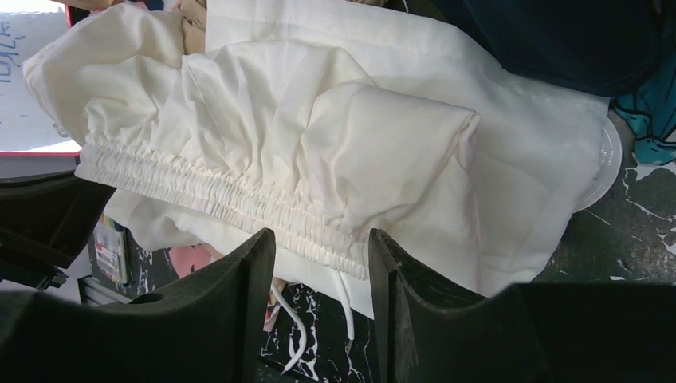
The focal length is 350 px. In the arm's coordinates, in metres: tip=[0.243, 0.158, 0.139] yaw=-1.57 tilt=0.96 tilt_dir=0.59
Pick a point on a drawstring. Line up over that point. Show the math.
Drawstring: pixel (339, 282)
Going straight down, the gripper lands at: (377, 219)
Error right in the picture ≈ -0.070 m
Error up in the picture ≈ -0.070 m
Picture right, in the arm's axes = (cos(yaw), sin(yaw)) = (cos(-1.57), sin(-1.57)) = (0.001, -1.000)
Picture up, in the arm's axes = (-sin(yaw), cos(yaw)) = (1.000, 0.001)
Move = error right * picture right + error up * picture up = -0.070 * (0.001, -1.000) + (-0.070) * (1.000, 0.001) = (-0.070, 0.070) m
Target = tip + move = (0.243, 0.158) + (-0.070, 0.070) = (0.173, 0.228) m
Length of the move = sqrt((-0.070)^2 + 0.070^2) = 0.099 m
Lined up before the move (within 0.02 m)? 0.099 >= 0.02, so no
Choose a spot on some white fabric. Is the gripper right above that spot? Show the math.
White fabric: pixel (264, 133)
Going straight down, the gripper lands at: (377, 219)
Error right in the picture ≈ -0.098 m
Error up in the picture ≈ 0.049 m
Picture right, in the arm's axes = (cos(yaw), sin(yaw)) = (cos(-1.57), sin(-1.57)) = (0.001, -1.000)
Picture up, in the arm's axes = (-sin(yaw), cos(yaw)) = (1.000, 0.001)
Move = error right * picture right + error up * picture up = -0.098 * (0.001, -1.000) + 0.049 * (1.000, 0.001) = (0.049, 0.098) m
Target = tip + move = (0.243, 0.158) + (0.049, 0.098) = (0.292, 0.256) m
Length of the move = sqrt(0.049^2 + 0.098^2) = 0.110 m
Lined up (within 0.02 m)? 0.110 >= 0.02, so no
